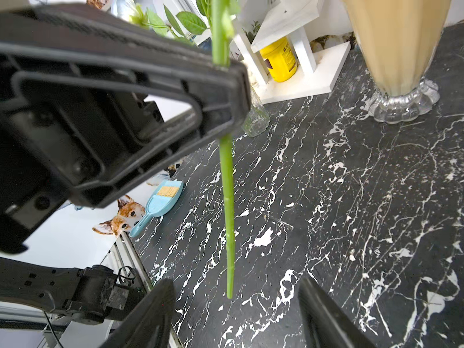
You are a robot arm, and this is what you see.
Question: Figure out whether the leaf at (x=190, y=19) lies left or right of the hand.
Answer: left

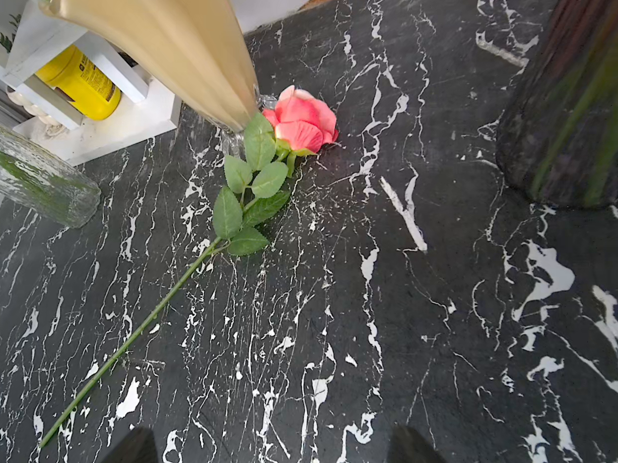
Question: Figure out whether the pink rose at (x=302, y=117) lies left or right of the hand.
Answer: right

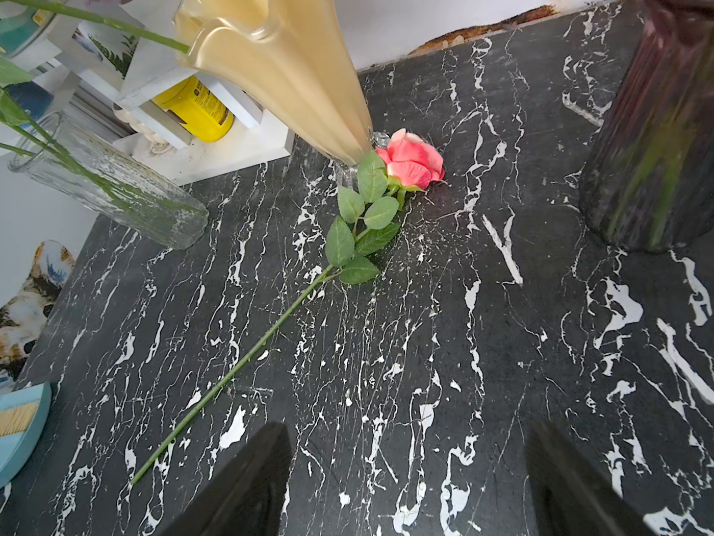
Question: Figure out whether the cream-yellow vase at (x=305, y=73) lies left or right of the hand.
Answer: left

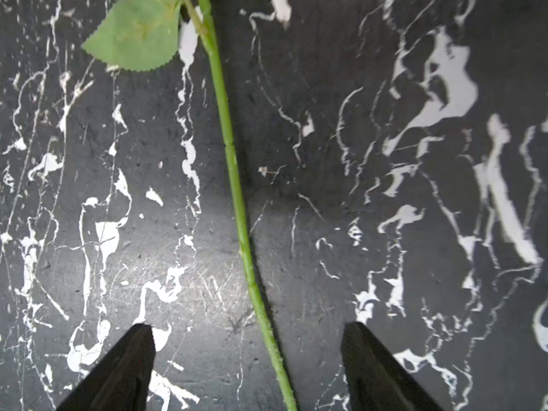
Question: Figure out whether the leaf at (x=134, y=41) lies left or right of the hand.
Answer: left

